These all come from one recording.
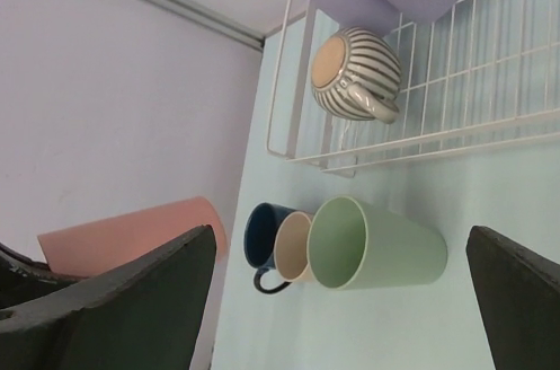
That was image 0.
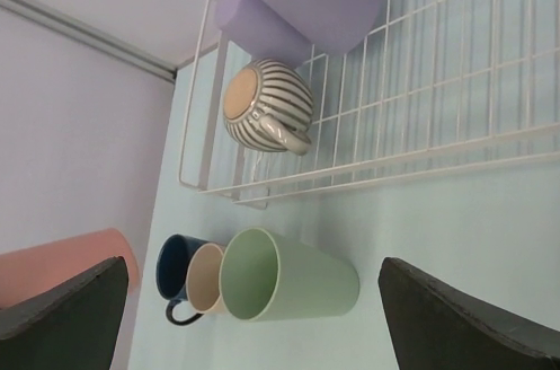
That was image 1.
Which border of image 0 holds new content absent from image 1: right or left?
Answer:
left
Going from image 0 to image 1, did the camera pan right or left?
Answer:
right
